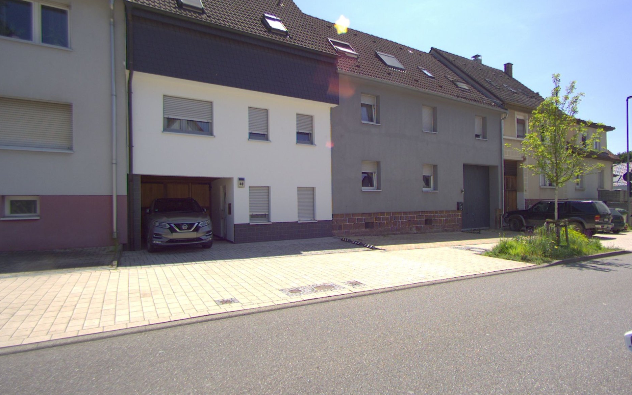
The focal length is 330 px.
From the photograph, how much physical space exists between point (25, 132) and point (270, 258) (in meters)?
7.37

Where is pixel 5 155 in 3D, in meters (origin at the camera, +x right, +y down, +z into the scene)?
(-7.95, -1.03, 8.59)

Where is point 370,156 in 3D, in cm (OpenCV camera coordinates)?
(243, -172, 1468)

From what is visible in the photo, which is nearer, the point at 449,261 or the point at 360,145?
the point at 449,261

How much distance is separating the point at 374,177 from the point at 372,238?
11.2ft

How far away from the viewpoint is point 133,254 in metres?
8.88

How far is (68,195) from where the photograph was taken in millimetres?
9232

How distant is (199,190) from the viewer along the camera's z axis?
1478 cm

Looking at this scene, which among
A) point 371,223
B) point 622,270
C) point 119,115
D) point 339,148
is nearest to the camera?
point 622,270

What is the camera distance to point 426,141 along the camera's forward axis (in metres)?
16.5

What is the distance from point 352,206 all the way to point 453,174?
6.80m

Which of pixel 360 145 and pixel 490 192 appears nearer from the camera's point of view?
pixel 360 145

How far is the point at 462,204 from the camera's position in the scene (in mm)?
18816

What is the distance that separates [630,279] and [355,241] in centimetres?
707

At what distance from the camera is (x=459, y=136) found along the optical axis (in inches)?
701

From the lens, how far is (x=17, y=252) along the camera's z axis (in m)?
8.32

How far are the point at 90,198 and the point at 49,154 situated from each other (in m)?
1.44

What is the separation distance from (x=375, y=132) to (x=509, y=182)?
1187cm

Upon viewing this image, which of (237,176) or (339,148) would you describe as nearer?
(237,176)

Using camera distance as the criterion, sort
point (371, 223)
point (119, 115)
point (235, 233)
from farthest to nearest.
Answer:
point (371, 223), point (235, 233), point (119, 115)

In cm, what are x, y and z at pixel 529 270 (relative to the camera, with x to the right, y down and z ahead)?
(499, 163, 774)

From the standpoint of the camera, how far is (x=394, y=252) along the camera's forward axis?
32.0 ft

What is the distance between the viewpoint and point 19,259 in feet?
24.5
